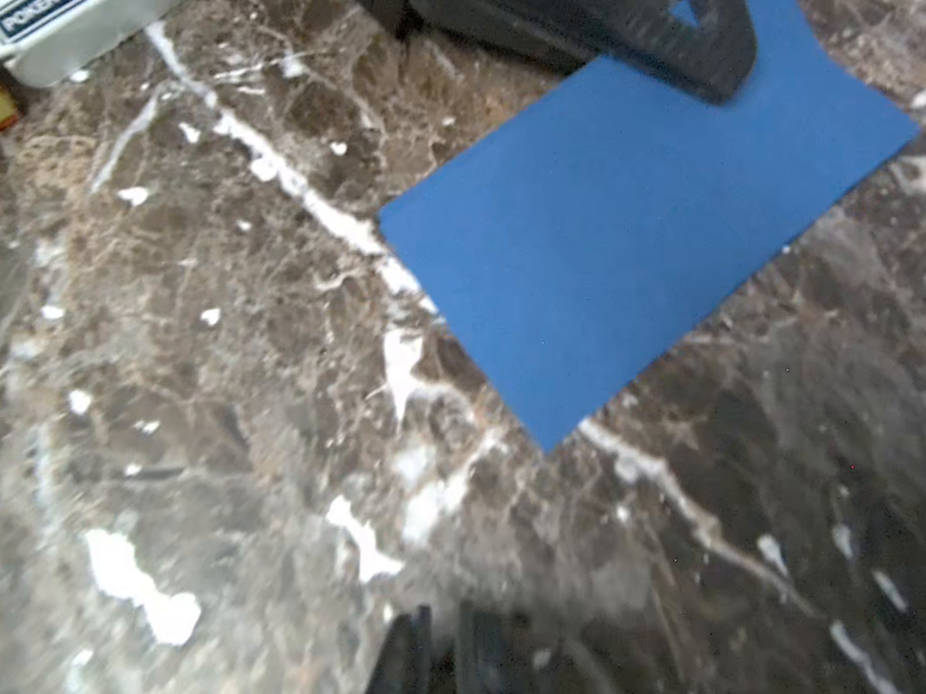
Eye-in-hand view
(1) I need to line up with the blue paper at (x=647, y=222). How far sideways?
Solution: My estimate is 1.9in right.
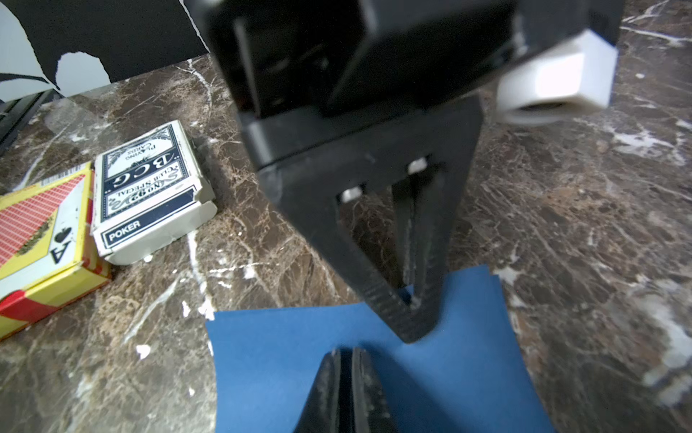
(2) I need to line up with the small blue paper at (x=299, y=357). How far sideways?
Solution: My estimate is 0.7in left.
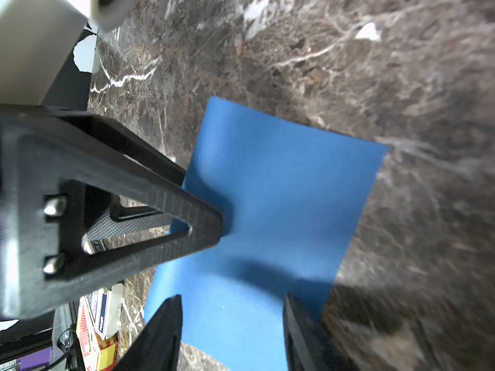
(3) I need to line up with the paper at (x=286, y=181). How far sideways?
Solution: My estimate is 0.9in right.
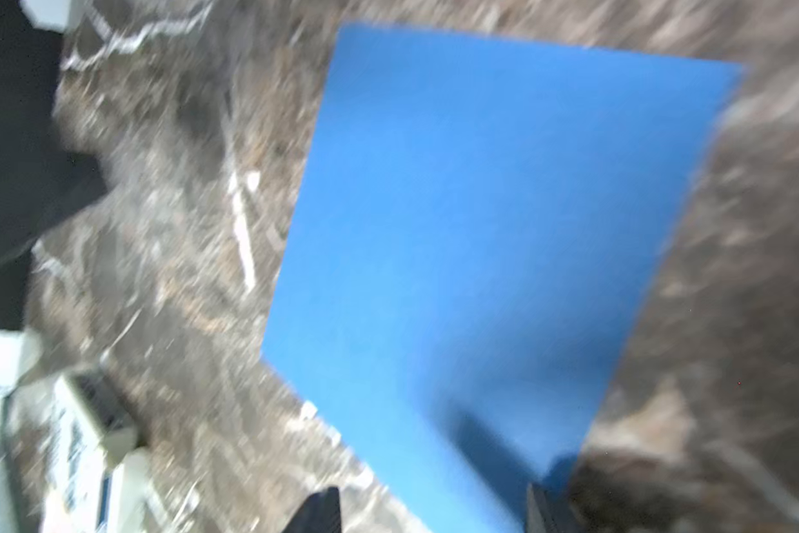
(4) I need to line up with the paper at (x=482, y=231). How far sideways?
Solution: My estimate is 0.5in right.
